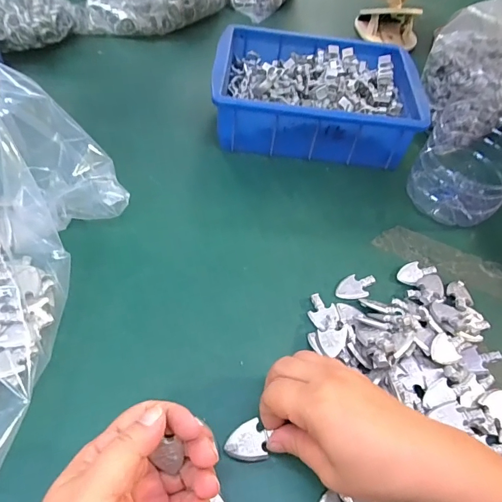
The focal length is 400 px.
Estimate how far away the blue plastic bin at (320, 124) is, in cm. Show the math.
Edge pixels: (211, 85), (430, 110)
True span ≈ 28.2 cm
Span in the image = √((430 − 211)² + (110 − 85)²) = 220 px
Distance = focal length × true span ÷ span in the image = 400 × 28.2 ÷ 220 = 51.3 cm
